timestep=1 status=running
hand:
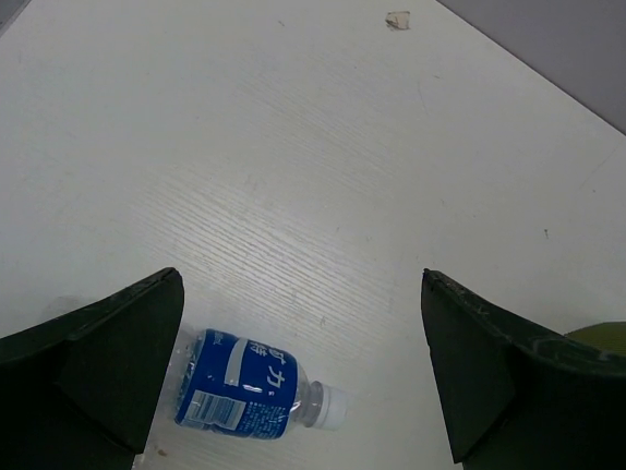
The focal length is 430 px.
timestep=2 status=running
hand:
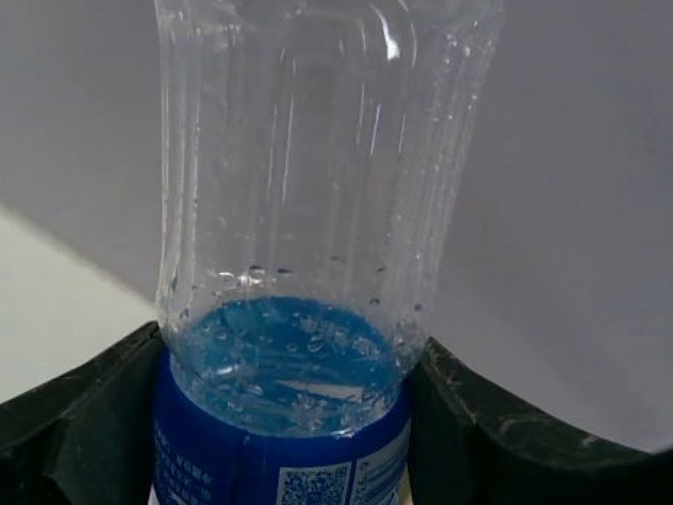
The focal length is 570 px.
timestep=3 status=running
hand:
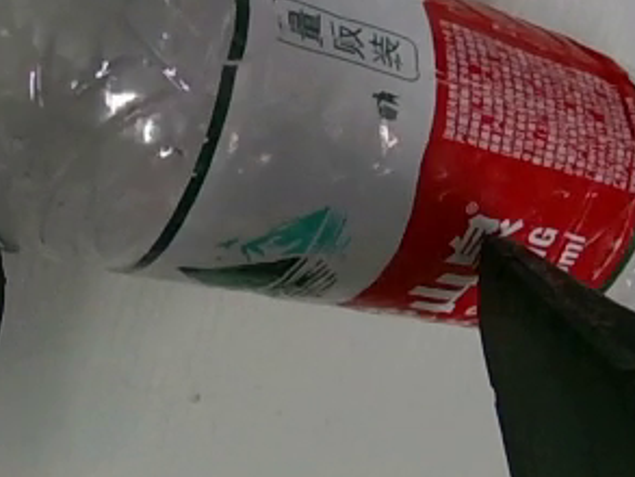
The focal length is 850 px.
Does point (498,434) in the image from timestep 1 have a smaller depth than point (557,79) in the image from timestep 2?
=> yes
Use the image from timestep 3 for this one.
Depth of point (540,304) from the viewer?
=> around 117 mm
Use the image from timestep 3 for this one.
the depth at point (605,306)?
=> around 110 mm
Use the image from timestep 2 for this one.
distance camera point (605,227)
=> around 572 mm
